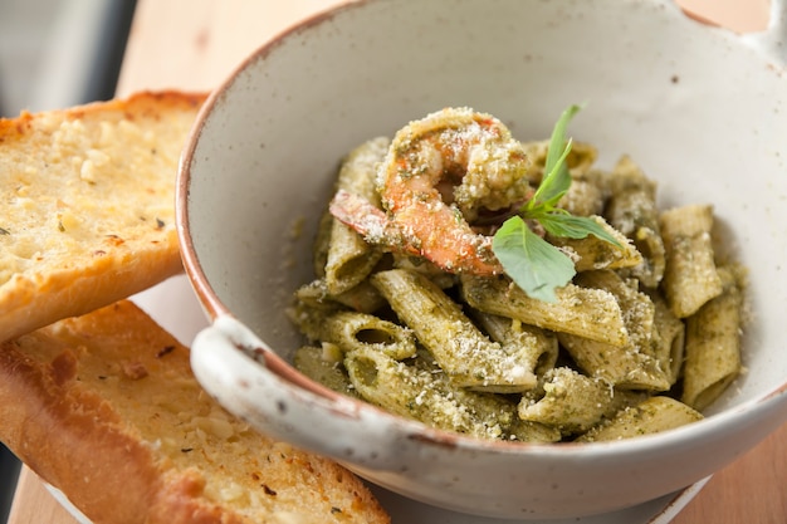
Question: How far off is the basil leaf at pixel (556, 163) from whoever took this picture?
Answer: Looks like 31.5 centimeters.

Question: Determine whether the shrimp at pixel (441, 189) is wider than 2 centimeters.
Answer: Yep

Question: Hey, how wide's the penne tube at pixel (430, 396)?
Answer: Approximately 1.2 centimeters.

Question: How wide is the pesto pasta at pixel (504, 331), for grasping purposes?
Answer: I'd put it at 10.1 centimeters.

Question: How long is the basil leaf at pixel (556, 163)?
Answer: I'd say 2.4 centimeters.

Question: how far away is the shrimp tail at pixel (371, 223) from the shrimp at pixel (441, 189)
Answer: Estimated: 2.0 centimeters.

